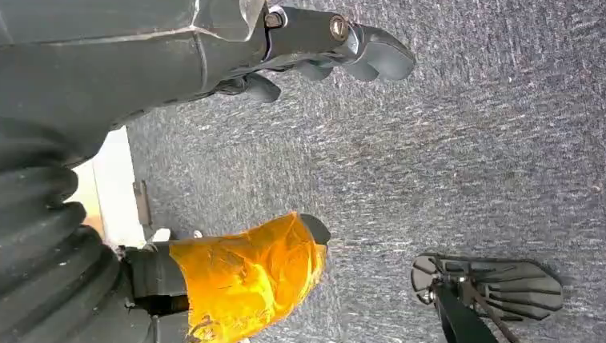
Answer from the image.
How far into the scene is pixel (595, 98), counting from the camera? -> About 43.4 cm
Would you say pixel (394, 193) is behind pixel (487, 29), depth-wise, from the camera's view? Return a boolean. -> True
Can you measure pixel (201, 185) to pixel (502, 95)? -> About 76.3 cm
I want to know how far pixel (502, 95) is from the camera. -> About 50.1 cm
